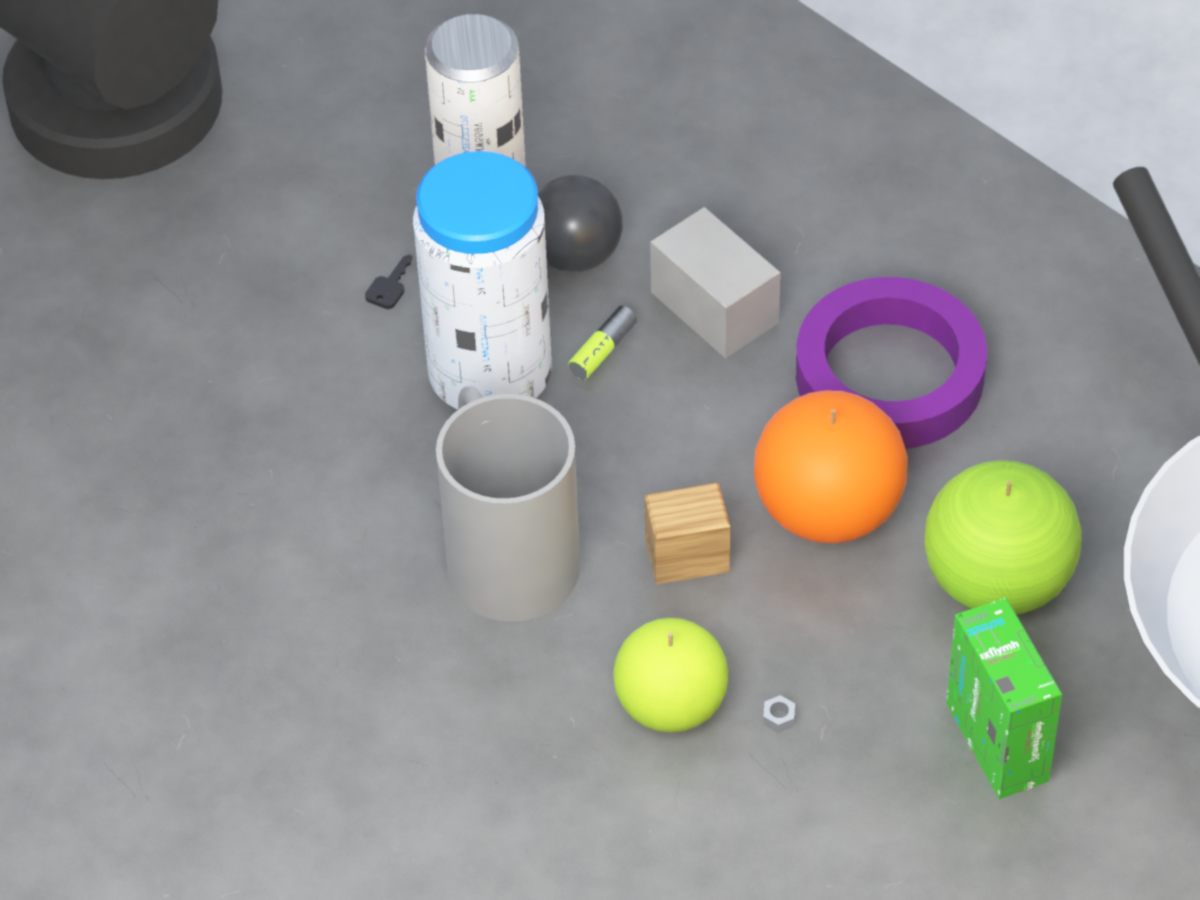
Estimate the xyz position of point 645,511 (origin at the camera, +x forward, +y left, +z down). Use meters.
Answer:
(1.862, -0.025, 0.033)

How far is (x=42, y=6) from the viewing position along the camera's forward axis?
1985 mm

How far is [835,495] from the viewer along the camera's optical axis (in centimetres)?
183.1

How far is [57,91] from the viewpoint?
2058mm

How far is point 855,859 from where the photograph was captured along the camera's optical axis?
1.762 meters

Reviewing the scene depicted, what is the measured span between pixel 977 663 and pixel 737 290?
30.1 centimetres

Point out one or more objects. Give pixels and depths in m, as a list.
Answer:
- jar (483, 277): 1.845 m
- box (715, 282): 1.943 m

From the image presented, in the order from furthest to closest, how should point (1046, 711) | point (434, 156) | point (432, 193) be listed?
point (434, 156) → point (432, 193) → point (1046, 711)

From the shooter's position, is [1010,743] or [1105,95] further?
[1105,95]

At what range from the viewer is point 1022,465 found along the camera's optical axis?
182.9 centimetres

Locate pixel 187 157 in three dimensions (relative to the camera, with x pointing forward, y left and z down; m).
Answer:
(2.074, 0.249, -0.177)

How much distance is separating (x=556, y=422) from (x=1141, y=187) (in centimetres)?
38.0

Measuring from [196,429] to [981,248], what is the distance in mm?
471

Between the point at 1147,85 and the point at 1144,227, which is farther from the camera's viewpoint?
the point at 1147,85

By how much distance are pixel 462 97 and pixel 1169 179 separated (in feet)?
3.523

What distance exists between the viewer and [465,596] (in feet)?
6.095

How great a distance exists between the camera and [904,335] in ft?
6.482

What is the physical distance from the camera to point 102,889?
5.776 ft
